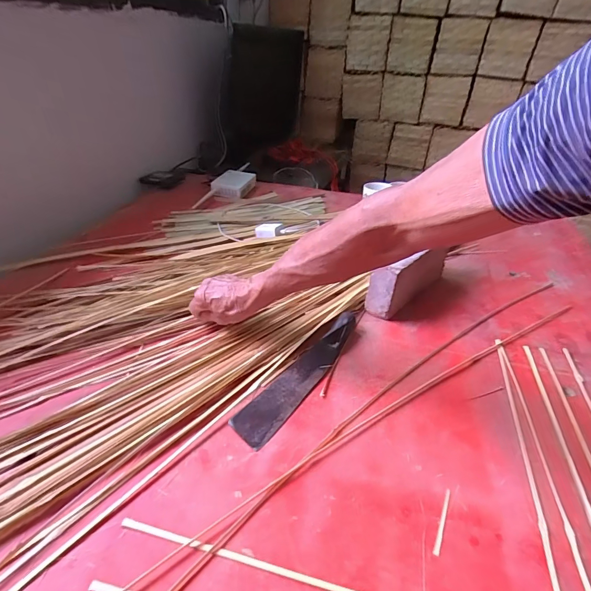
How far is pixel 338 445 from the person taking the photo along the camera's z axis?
0.464 metres

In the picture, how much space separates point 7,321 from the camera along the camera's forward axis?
1.854ft

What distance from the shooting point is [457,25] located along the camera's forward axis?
145.8cm

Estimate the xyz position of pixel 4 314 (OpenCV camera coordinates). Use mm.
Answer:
(-459, 29, 578)

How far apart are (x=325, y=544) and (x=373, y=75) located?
69.97 inches

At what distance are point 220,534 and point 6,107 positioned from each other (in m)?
1.233

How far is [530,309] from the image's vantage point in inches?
28.52

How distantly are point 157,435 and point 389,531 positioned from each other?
29.1 cm

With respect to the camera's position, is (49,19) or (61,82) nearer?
(49,19)

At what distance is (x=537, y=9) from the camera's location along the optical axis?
137.7cm

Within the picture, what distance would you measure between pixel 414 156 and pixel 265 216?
1.124 meters

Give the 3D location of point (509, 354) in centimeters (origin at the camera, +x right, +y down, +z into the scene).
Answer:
(36.2, 10.0, 61.8)

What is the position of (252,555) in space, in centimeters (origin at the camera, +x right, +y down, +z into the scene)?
(-4.3, 25.9, 36.5)

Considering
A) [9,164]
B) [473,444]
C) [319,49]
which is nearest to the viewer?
[473,444]

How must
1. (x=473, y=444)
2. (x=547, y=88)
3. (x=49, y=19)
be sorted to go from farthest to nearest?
(x=49, y=19) > (x=473, y=444) > (x=547, y=88)

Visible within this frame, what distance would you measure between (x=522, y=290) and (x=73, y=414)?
0.836 metres

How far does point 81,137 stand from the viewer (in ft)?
4.156

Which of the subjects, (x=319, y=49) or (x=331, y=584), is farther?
(x=319, y=49)

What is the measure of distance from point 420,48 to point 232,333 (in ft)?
5.161

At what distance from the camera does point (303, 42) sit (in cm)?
160.2

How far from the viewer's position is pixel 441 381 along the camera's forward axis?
0.559m

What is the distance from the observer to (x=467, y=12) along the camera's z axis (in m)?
1.431

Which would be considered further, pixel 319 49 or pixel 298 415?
pixel 319 49
